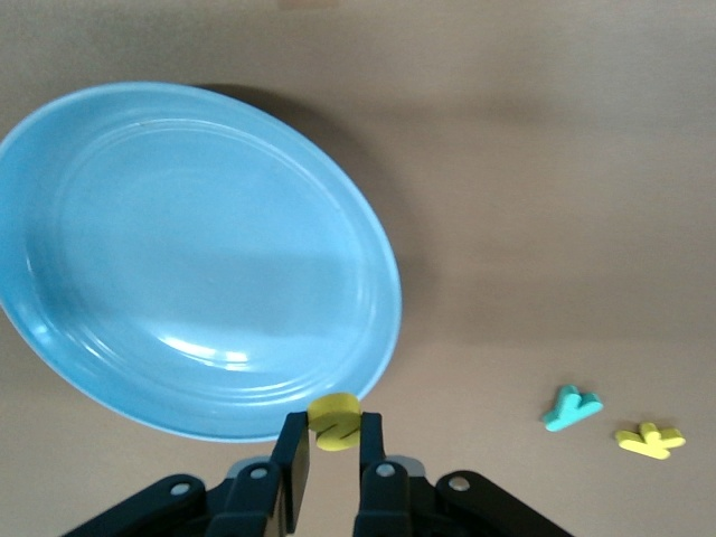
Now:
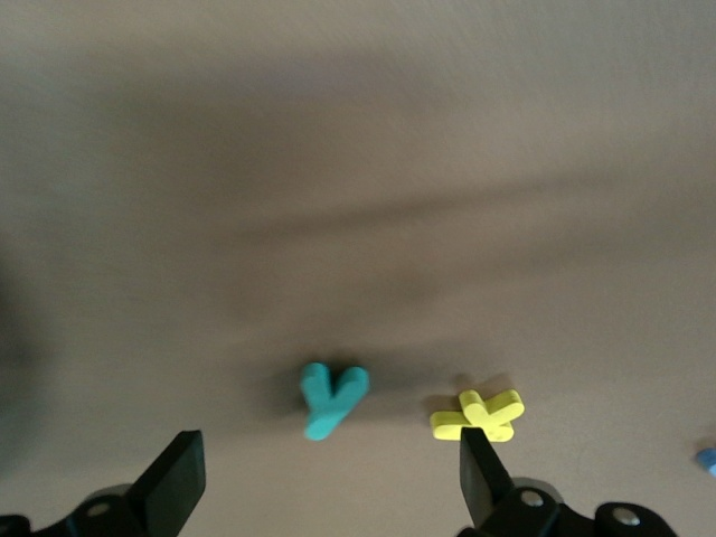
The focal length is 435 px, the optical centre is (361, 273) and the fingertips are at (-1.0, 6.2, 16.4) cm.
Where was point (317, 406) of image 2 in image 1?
[564, 412]
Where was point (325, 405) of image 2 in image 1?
[570, 412]
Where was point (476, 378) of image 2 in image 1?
[656, 415]
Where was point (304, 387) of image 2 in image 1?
[564, 399]
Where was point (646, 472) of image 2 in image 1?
out of view
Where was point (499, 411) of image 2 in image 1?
[668, 440]
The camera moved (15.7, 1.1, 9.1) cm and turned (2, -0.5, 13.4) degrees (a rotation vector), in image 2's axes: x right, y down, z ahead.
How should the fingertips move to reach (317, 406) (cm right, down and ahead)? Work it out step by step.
In image 1: (564, 412)
Lens distortion: small
Corrected for the turn = (564, 412) rotated by (-2, 0.5, -13.4) degrees = (600, 377)
Parallax in x = 600 - 317 = 283 px
Pixels from centre = 600 - 361 = 239 px
Depth = (focal length * move right - pixels from centre * move ahead) / parallax = (435 * 15.7 - 239 * 9.1) / 283 = (6829.5 - 2174.9) / 283 = 4654.6 / 283 = 16.4 cm
Right of the camera = (x - centre x) * depth / focal length = (317 - 361) * 16.4 / 435 = -1.7 cm
Down from the camera = (y - centre y) * depth / focal length = (406 - 273) * 16.4 / 435 = 5.0 cm
Offset = (right, down, depth) - fingertips = (-1.7, 5.0, 16.4) - (-1.0, 6.2, 16.4) = (-0.7, -1.2, 0.0) cm
Between the fingers? maybe
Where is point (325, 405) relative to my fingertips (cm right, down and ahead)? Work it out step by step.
In image 1: (570, 412)
Lens distortion: small
Corrected for the turn = (570, 412) rotated by (-2, 0.5, -13.4) degrees = (605, 376)
Parallax in x = 605 - 325 = 280 px
Pixels from centre = 605 - 361 = 244 px
Depth = (focal length * move right - pixels from centre * move ahead) / parallax = (435 * 15.7 - 244 * 9.1) / 280 = (6829.5 - 2220.4) / 280 = 4609.1 / 280 = 16.5 cm
Right of the camera = (x - centre x) * depth / focal length = (325 - 361) * 16.5 / 435 = -1.4 cm
Down from the camera = (y - centre y) * depth / focal length = (405 - 273) * 16.5 / 435 = 5.0 cm
Offset = (right, down, depth) - fingertips = (-1.4, 5.0, 16.5) - (-1.0, 6.2, 16.4) = (-0.4, -1.2, 0.1) cm
Between the fingers? maybe
